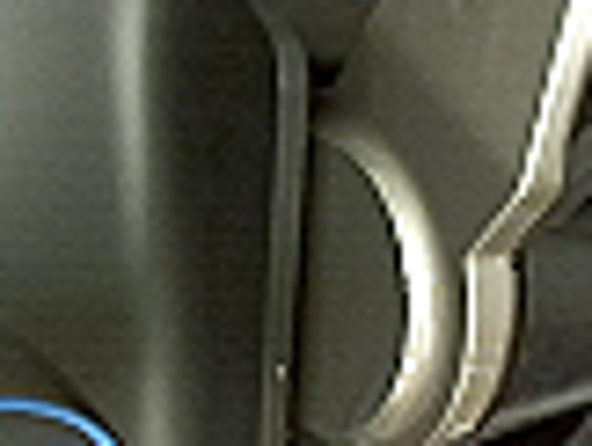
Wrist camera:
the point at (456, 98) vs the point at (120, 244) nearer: The point at (456, 98)
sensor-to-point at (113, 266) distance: 0.210 metres
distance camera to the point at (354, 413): 0.197 metres
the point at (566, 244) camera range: 0.193 metres
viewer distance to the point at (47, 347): 0.199 metres
